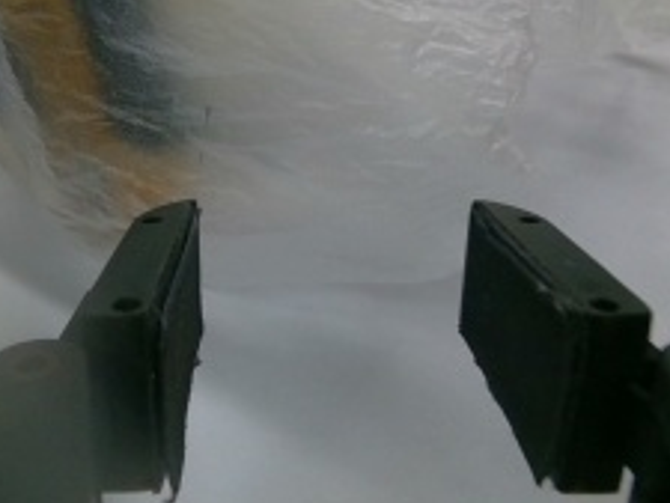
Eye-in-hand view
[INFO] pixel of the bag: column 242, row 34
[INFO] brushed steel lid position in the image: brushed steel lid not found
